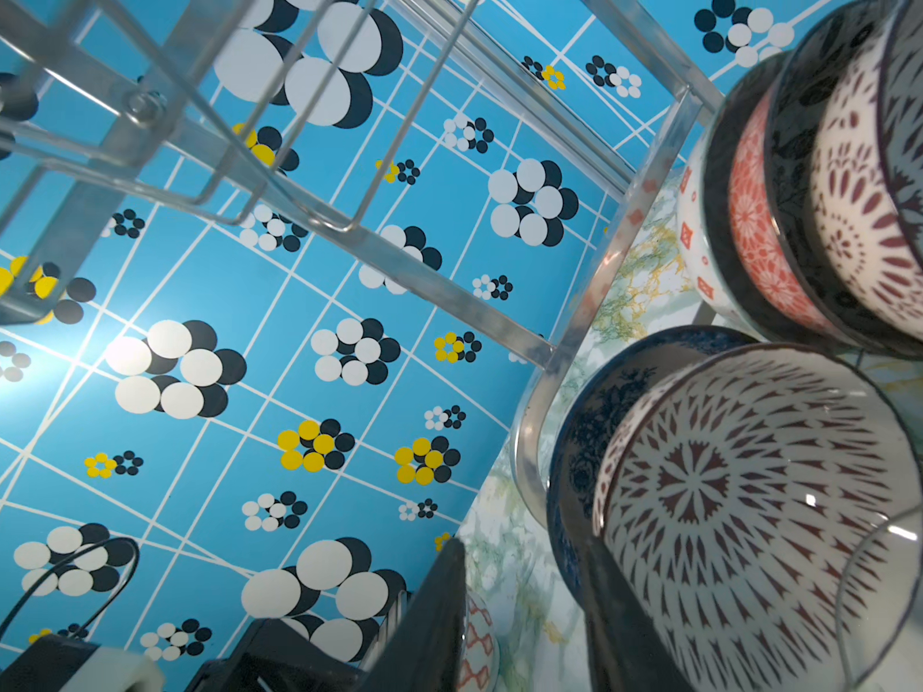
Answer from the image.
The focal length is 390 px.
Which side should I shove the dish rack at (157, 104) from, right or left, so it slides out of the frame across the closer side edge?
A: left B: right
B
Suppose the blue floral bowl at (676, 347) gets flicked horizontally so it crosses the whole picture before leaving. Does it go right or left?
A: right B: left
B
